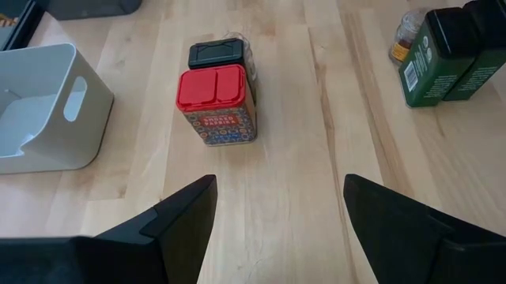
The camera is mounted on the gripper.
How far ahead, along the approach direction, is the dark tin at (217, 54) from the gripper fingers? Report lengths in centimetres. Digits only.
17.3
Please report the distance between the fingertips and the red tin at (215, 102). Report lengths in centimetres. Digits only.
14.3
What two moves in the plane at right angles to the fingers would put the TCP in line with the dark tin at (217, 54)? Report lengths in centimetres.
left: 4.8, up: 5.3
